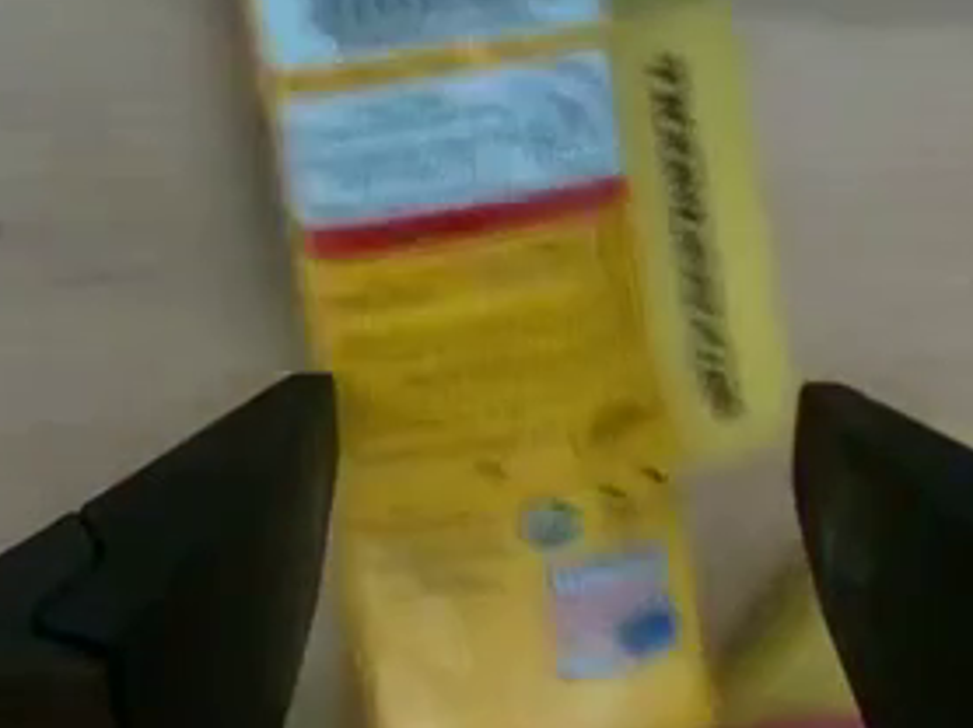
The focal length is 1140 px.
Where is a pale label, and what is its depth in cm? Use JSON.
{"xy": [453, 138], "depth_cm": 11.0}
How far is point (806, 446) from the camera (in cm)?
10.4
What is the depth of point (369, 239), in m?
0.109
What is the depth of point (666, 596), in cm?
12.3
